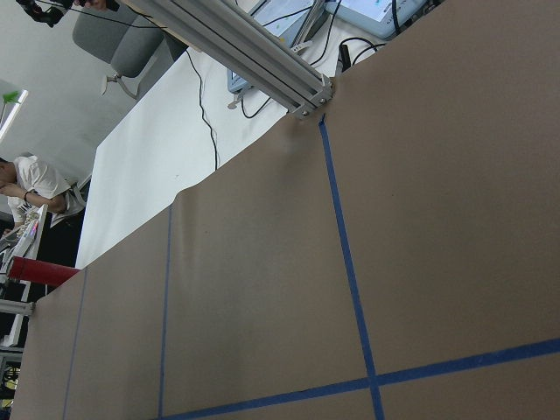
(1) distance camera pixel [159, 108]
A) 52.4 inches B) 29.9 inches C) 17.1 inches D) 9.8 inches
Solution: A)
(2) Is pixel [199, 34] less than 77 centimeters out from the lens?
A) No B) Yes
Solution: B)
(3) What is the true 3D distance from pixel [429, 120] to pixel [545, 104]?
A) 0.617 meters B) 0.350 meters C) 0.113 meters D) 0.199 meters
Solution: C)
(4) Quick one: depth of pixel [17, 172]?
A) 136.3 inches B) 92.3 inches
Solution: B)
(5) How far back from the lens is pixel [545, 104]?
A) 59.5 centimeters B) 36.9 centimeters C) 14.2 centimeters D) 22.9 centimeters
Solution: B)
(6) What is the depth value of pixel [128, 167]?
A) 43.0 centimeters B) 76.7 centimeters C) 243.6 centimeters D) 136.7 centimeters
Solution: D)
